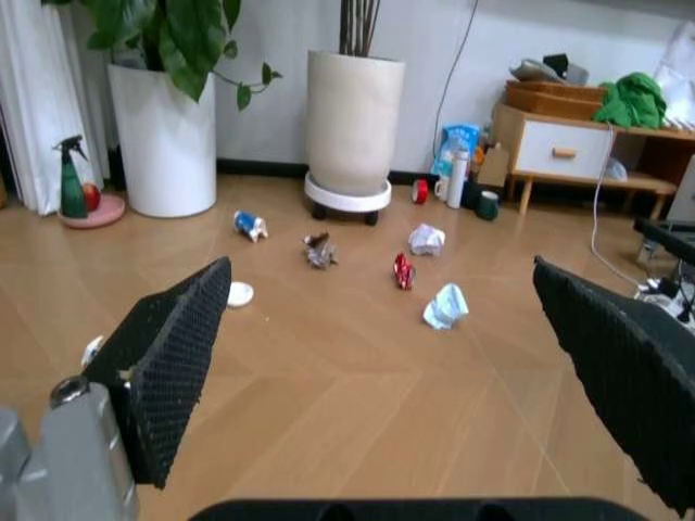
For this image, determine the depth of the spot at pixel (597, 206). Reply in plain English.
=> The distance between the camera and the spot at pixel (597, 206) comes out to 6.9 ft.
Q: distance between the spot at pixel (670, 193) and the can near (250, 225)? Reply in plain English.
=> The 3D distance between the spot at pixel (670, 193) and the can near (250, 225) comes to 7.3 ft.
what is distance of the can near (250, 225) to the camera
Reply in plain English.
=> The photo places the can near (250, 225) at a depth of 4.3 ft.
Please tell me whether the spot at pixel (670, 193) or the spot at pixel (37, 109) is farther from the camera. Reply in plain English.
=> Of the spot at pixel (670, 193) and the spot at pixel (37, 109), the one with the larger depth is the spot at pixel (670, 193).
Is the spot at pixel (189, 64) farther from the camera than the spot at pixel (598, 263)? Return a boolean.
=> false
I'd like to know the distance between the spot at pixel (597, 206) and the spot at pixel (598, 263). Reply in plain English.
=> The segment joining the spot at pixel (597, 206) and the spot at pixel (598, 263) has a length of 2.6 ft.
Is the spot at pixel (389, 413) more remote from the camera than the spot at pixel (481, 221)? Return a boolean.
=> false
